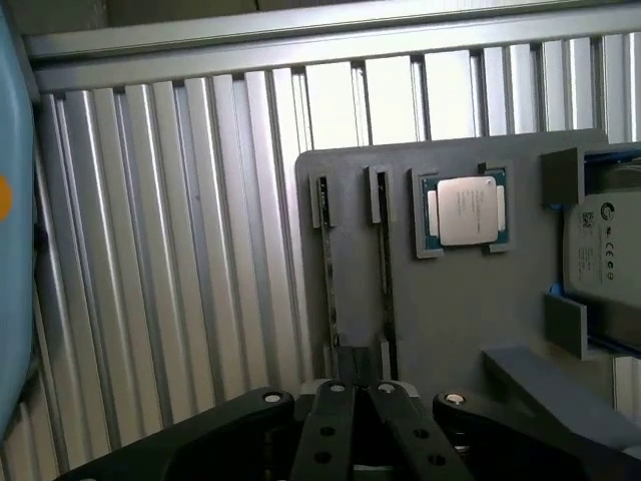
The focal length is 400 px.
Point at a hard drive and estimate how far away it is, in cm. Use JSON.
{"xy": [605, 250], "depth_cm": 22.0}
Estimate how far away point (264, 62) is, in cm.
26.3
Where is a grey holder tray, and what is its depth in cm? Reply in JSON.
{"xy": [462, 302], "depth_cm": 26.7}
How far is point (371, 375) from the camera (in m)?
0.124
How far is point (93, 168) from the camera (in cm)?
27.1
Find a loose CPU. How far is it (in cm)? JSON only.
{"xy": [466, 211], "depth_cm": 24.9}
